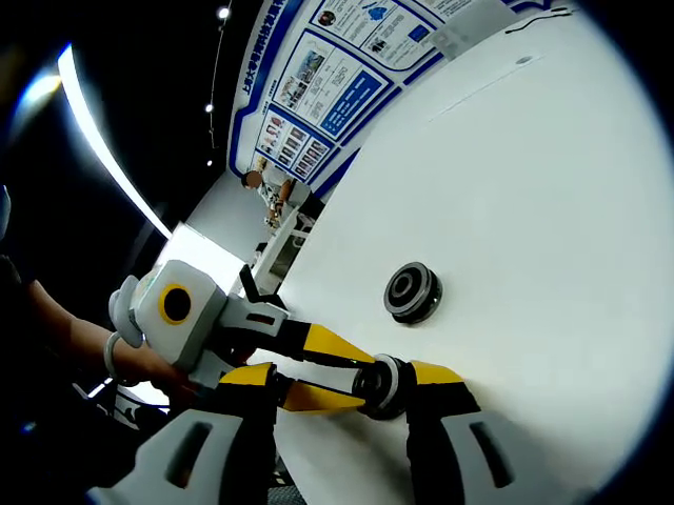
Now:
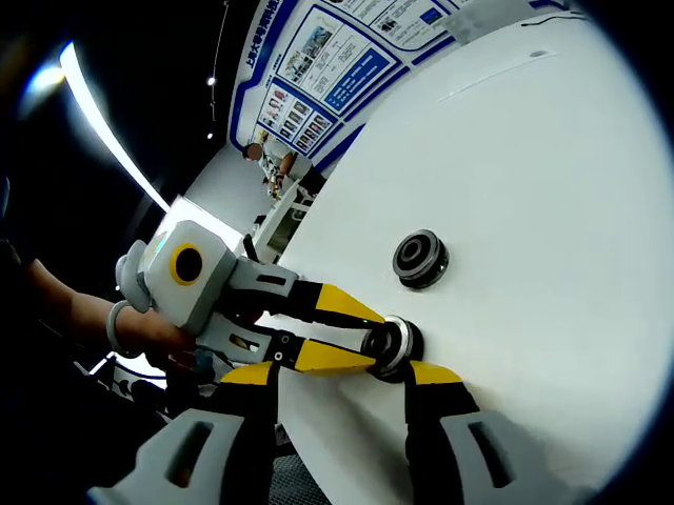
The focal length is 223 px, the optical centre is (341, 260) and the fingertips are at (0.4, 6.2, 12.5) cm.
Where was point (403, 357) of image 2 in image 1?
[394, 395]
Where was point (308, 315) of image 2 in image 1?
[297, 354]
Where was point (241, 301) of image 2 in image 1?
[232, 339]
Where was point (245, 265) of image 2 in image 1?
[236, 303]
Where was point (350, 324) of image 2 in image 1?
[340, 364]
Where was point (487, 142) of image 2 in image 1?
[478, 160]
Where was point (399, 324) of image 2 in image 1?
[389, 363]
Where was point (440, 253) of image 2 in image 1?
[432, 285]
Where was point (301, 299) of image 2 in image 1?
[289, 339]
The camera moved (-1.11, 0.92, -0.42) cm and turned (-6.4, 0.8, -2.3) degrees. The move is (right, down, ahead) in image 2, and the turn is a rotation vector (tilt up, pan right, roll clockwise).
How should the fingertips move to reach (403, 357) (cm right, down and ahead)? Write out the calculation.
Same point in image 1: (394, 395)
Lens distortion: large, but it has little effect on this depth
Corrected for the turn = (394, 395) rotated by (6.4, -0.8, 2.3) degrees = (383, 364)
Parallax in x = 383 - 403 = -20 px
Pixels from centre = 383 - 341 = 42 px
Depth = (focal length * move right - pixels from centre * move ahead) / parallax = (223 * (-1.11) - 42 * (-0.42)) / (-20) = (-247.53 - (-17.64)) / (-20) = -229.89 / (-20) = 11.5 cm
Right of the camera: about 3.6 cm
Down from the camera: about 5.5 cm
From the fingertips = (right, down, depth) - fingertips = (3.6, 5.5, 11.5) - (0.4, 6.2, 12.5) = (3.2, -0.7, -1.0) cm
Is that point where the fingertips would close? maybe
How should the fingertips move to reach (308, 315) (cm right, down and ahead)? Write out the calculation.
Same point in image 1: (297, 354)
Lens distortion: too large to triangulate
Depth: about 15.0 cm
Right of the camera = (x - centre x) * depth / focal length = (308 - 341) * 15.0 / 223 = -2.2 cm
Down from the camera = (y - centre y) * depth / focal length = (315 - 260) * 15.0 / 223 = 3.7 cm
From the fingertips = (right, down, depth) - fingertips = (-2.2, 3.7, 15.0) - (0.4, 6.2, 12.5) = (-2.6, -2.5, 2.5) cm
Is that point where the fingertips would close? no
